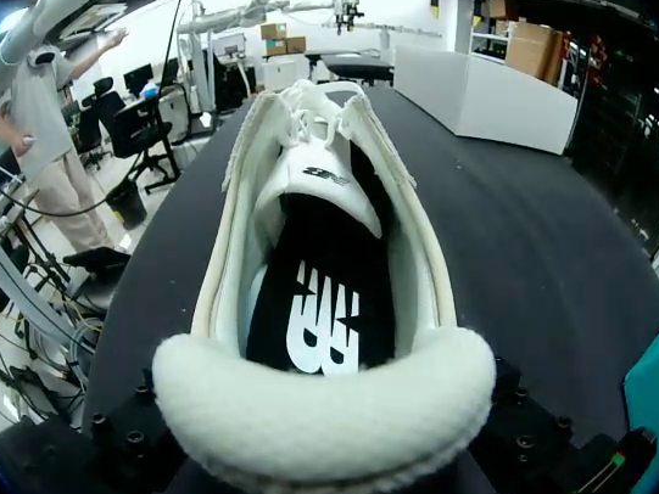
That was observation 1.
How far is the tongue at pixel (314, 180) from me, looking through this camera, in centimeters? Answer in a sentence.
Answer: In camera coordinates, the tongue at pixel (314, 180) has a depth of 10 centimeters.
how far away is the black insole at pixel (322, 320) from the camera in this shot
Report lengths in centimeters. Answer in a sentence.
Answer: The black insole at pixel (322, 320) lies at roughly 10 centimeters from the camera.
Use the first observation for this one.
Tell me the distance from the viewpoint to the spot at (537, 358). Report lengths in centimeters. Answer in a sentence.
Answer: From the look of it, the spot at (537, 358) is 11 centimeters from the camera.
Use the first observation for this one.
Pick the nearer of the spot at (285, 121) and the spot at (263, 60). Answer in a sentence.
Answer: Of the spot at (285, 121) and the spot at (263, 60), the camera is closer to the spot at (285, 121).
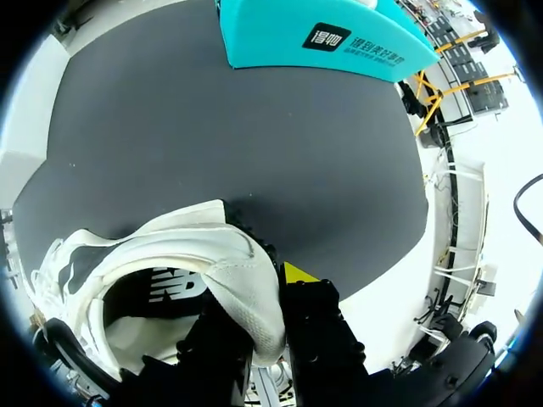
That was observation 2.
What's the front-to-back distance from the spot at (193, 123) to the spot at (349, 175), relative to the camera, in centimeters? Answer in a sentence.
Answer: The depth gap between the spot at (193, 123) and the farther spot at (349, 175) is 6 centimeters.
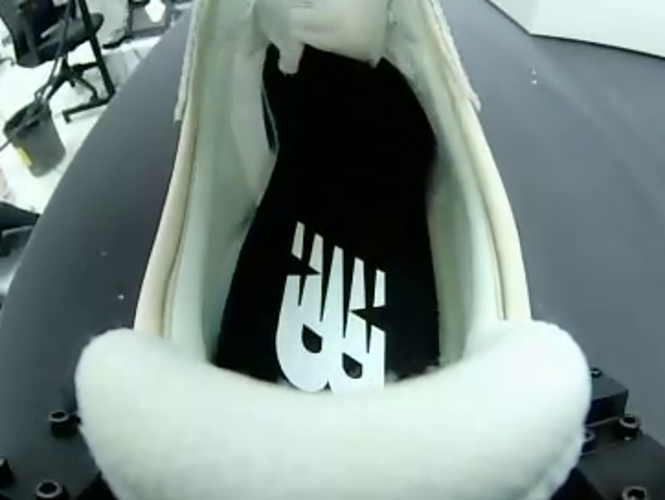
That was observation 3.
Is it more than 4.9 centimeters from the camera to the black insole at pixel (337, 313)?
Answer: yes
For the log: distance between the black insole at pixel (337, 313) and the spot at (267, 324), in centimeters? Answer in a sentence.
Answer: Between the black insole at pixel (337, 313) and the spot at (267, 324), the distance is 2 centimeters.
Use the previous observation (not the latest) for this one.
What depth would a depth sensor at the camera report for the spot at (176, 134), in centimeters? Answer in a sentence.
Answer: Seen from the camera, the spot at (176, 134) lies at a depth of 19 centimeters.
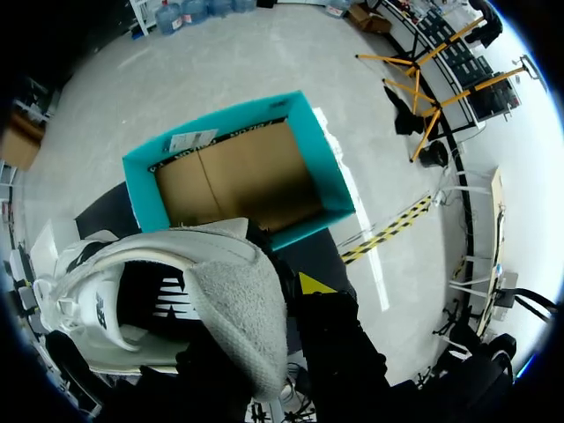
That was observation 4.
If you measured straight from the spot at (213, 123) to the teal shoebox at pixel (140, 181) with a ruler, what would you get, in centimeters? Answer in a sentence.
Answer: From the spot at (213, 123) to the teal shoebox at pixel (140, 181) it is 21 centimeters.
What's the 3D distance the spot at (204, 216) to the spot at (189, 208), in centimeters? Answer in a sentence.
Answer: The distance from the spot at (204, 216) to the spot at (189, 208) is 5 centimeters.
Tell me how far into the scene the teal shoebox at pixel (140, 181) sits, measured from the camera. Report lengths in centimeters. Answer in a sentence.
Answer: Relative to the camera, the teal shoebox at pixel (140, 181) sits at a depth of 32 centimeters.
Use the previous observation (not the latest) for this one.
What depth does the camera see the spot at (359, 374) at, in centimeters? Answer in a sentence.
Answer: The spot at (359, 374) appears at a camera distance of 10 centimeters.
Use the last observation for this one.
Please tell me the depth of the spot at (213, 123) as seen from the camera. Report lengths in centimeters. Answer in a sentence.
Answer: The spot at (213, 123) is at a depth of 34 centimeters.
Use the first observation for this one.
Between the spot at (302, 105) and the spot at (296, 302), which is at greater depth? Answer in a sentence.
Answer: Comparing the spot at (302, 105) with the spot at (296, 302), the object at greater depth is the spot at (302, 105).
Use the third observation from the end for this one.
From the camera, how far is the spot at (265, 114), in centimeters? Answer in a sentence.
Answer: Seen from the camera, the spot at (265, 114) lies at a depth of 22 centimeters.
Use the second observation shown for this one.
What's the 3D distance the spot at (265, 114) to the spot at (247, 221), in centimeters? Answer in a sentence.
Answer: The spot at (265, 114) and the spot at (247, 221) sit about 14 centimeters from each other.
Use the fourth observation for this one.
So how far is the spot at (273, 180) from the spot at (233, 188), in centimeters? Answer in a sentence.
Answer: The spot at (273, 180) and the spot at (233, 188) are 10 centimeters apart.
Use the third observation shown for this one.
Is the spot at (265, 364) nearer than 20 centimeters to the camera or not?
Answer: yes
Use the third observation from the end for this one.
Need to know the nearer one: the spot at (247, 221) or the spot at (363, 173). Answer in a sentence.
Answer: Of the spot at (247, 221) and the spot at (363, 173), the one in front from the camera's view is the spot at (247, 221).
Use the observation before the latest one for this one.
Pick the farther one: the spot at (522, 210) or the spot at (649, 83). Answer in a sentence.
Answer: Looking at the spot at (522, 210) and the spot at (649, 83), the one further back is the spot at (649, 83).
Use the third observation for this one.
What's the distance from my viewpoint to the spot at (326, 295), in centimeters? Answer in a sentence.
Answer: The spot at (326, 295) lies at roughly 11 centimeters from the camera.
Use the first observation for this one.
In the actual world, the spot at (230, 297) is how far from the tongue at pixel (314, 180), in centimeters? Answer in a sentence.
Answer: In the real scene, the spot at (230, 297) and the tongue at pixel (314, 180) are separated by 6 centimeters, point to point.
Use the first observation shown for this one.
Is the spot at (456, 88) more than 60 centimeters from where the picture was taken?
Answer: no
